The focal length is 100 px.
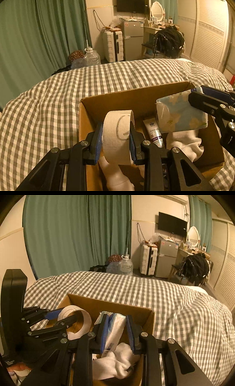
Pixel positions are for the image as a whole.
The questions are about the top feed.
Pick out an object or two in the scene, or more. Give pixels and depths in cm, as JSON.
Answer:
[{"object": "white suitcase", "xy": [113, 45], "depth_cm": 153.5}, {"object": "brown cardboard box", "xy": [118, 101], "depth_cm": 16.7}, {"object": "white tube", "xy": [155, 134], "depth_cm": 19.9}, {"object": "small fridge", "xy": [133, 40], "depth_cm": 160.6}, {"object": "pale doll", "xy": [118, 179], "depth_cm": 12.5}]

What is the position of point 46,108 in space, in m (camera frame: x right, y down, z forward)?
(-0.193, 0.034, 0.219)

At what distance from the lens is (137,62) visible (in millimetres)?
393

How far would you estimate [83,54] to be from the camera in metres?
1.83

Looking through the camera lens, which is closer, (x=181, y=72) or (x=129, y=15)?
(x=181, y=72)

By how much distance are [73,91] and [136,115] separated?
0.19 m

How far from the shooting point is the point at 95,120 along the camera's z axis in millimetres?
193

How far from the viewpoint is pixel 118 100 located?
164mm

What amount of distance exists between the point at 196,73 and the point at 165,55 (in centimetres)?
103.4

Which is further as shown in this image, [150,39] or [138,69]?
[150,39]

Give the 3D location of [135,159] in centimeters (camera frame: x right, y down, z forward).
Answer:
(1.5, 5.0, 6.6)

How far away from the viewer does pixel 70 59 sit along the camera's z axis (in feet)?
5.86

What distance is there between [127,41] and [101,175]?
1838mm

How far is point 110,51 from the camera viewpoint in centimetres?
160.5

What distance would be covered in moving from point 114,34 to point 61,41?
1.08m

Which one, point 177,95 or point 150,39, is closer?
point 177,95

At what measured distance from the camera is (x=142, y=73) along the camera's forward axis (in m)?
0.32

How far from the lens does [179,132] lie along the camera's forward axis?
6.15 inches
